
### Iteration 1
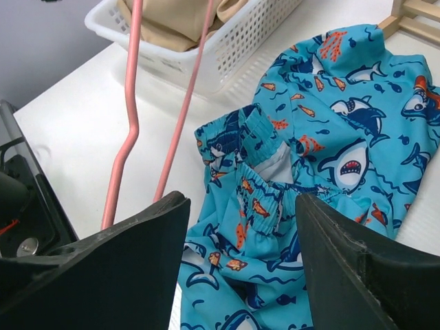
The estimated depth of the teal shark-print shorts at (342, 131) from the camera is 12.6 inches.
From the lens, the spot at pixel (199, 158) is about 15.7 inches away.

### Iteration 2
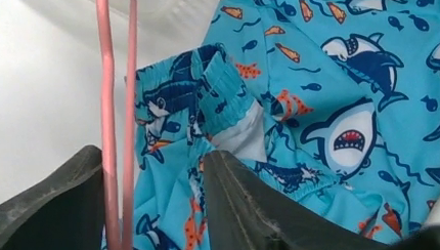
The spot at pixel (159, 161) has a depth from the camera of 12.4 inches.

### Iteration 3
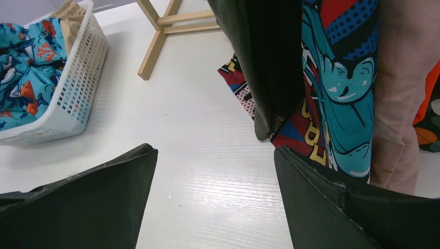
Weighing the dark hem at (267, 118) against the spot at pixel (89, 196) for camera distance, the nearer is the spot at pixel (89, 196).

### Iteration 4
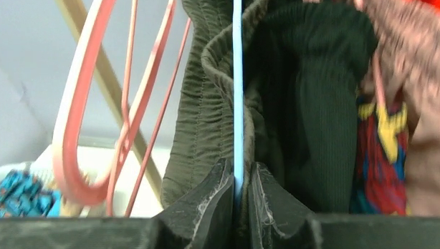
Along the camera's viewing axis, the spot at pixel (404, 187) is 6.0 inches out.
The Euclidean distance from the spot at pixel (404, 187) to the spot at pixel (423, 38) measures 3.2 inches.
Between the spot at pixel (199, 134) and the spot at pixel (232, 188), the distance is 3.7 inches.
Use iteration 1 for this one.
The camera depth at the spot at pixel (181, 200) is 5.6 inches.
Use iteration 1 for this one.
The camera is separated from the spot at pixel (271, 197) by 8.8 inches.

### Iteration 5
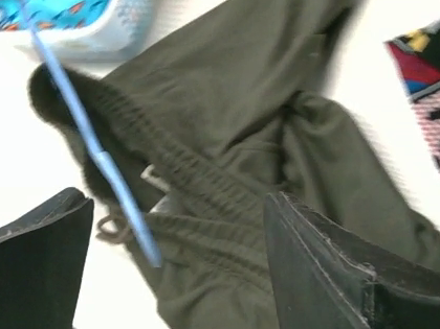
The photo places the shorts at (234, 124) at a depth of 16.5 inches.

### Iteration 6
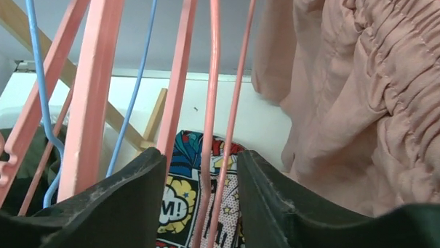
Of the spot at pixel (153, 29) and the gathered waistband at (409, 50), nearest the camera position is the gathered waistband at (409, 50).
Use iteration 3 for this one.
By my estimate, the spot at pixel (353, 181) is 3.4 inches from the camera.
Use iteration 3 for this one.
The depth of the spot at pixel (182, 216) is 12.7 inches.
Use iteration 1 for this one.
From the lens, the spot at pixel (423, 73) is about 12.9 inches away.
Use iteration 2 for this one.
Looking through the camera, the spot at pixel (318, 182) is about 11.7 inches away.
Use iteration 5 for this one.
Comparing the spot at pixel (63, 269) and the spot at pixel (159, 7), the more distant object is the spot at pixel (159, 7).
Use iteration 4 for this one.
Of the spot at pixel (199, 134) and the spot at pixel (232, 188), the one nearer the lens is the spot at pixel (232, 188).
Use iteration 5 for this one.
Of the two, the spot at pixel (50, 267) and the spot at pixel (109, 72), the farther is the spot at pixel (109, 72).
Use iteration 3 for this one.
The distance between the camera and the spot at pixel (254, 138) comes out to 13.4 inches.
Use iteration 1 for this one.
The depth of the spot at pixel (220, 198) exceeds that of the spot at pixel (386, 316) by 9.5 inches.
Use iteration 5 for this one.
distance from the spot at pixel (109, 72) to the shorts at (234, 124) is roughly 9.0 inches
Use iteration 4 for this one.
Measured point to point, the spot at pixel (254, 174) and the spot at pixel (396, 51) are 5.3 inches apart.
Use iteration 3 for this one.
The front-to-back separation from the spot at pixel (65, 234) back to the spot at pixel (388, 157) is 5.1 inches.
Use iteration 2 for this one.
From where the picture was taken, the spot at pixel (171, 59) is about 12.9 inches away.
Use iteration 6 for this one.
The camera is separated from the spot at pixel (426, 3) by 4.0 inches.
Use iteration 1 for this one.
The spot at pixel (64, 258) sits 2.7 inches from the camera.
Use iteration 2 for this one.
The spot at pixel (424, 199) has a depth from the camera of 12.5 inches.
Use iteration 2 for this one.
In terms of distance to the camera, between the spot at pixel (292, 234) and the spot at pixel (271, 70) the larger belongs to the spot at pixel (271, 70).
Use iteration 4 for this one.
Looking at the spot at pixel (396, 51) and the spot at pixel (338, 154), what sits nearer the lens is the spot at pixel (338, 154).
